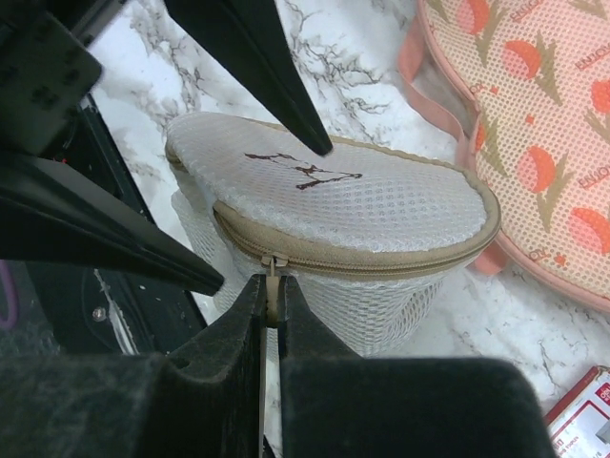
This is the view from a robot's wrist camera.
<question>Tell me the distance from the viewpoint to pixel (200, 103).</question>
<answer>Close to 14.8 inches.</answer>
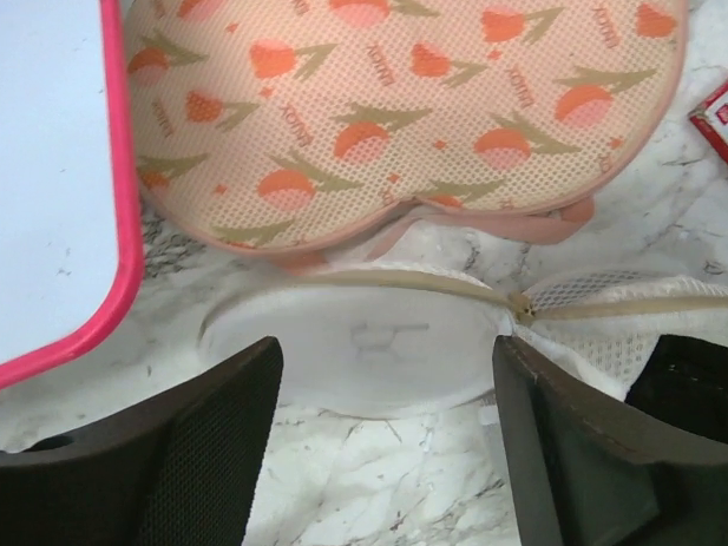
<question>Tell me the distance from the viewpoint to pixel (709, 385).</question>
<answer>Close to 9.7 inches.</answer>
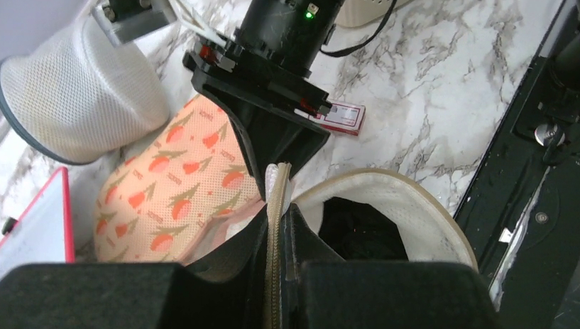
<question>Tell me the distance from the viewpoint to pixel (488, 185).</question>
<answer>Close to 14.1 inches.</answer>
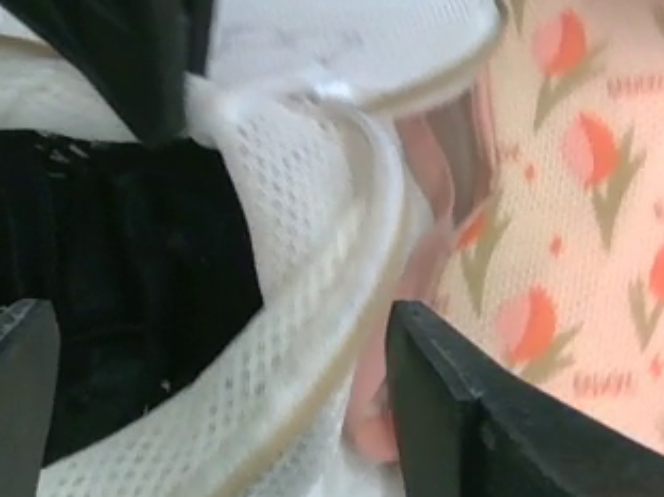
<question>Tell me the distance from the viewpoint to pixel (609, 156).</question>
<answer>Close to 14.2 inches.</answer>
